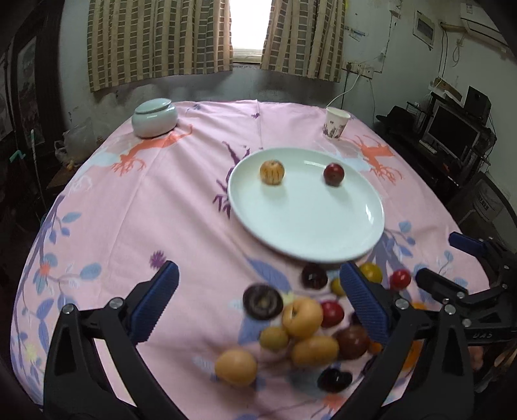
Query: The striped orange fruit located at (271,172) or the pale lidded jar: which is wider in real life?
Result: pale lidded jar
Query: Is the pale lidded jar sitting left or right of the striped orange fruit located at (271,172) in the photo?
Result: left
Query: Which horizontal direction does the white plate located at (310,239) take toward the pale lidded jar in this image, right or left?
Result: left
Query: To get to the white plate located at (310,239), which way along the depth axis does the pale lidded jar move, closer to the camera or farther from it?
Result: closer
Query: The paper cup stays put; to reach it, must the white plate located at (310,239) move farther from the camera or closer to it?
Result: farther
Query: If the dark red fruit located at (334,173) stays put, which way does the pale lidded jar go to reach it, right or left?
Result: right
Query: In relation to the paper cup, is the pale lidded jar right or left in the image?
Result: left
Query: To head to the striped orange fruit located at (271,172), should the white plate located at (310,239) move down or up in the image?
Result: up
